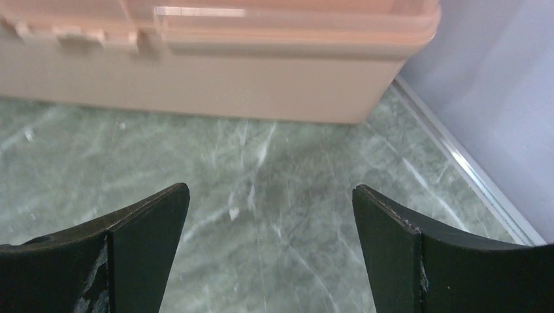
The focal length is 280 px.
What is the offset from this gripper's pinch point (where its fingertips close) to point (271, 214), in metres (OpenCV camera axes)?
(-0.002, 0.027, 0.069)

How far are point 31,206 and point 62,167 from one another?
3.5cm

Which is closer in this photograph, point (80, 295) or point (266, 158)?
point (80, 295)

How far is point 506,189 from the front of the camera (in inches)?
10.62

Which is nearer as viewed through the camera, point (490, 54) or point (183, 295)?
point (183, 295)

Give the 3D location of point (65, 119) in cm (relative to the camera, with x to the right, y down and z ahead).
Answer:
(-19.8, -3.2, 25.6)

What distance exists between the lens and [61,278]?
0.06 metres

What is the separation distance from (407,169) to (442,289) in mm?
200

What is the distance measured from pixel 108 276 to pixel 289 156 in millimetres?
180

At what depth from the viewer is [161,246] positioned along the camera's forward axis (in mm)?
112

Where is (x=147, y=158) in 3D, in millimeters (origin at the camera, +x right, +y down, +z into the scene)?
(-114, 3, 239)

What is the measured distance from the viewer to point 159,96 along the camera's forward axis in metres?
0.23

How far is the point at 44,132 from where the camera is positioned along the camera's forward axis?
248 millimetres

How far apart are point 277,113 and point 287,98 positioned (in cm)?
2.4

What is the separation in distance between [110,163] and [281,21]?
0.18 metres

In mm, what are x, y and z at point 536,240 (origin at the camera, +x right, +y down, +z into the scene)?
(211, 71, 232)

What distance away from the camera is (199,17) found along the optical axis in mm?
157

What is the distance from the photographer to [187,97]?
0.746 feet

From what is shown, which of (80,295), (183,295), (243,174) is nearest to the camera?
(80,295)

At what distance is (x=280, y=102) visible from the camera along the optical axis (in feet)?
0.76

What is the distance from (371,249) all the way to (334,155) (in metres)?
0.14

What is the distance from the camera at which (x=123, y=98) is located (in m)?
0.23

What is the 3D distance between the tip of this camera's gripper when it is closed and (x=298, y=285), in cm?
8.4

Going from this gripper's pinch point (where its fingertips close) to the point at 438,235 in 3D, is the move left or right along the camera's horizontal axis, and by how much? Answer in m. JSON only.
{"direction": "right", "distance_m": 0.047}

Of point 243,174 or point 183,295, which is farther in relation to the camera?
point 243,174

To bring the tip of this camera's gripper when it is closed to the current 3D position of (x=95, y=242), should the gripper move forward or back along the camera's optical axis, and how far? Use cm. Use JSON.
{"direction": "back", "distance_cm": 7.2}

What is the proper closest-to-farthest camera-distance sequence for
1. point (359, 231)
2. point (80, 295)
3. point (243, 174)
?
point (80, 295) → point (359, 231) → point (243, 174)
